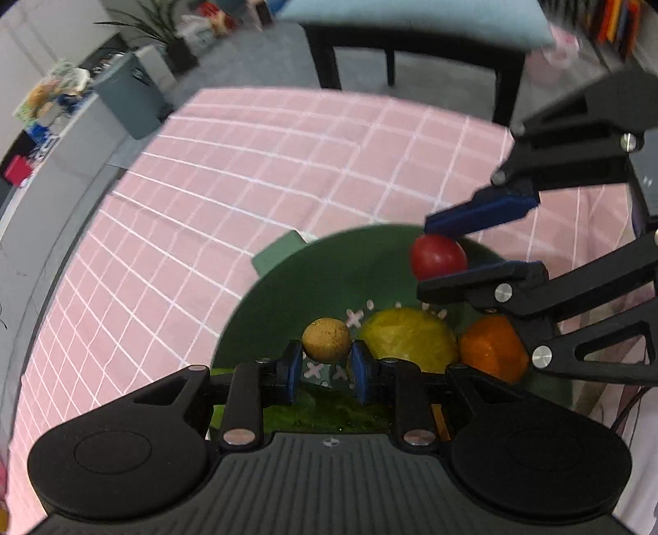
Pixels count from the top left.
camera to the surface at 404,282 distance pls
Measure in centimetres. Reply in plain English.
Looks like 18.6 cm.
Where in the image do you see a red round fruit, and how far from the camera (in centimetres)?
438,257, 11.8 cm
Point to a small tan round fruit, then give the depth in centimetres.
327,340, 14.6 cm
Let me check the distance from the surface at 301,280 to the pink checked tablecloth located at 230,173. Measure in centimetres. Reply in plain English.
It's about 19.5 cm.
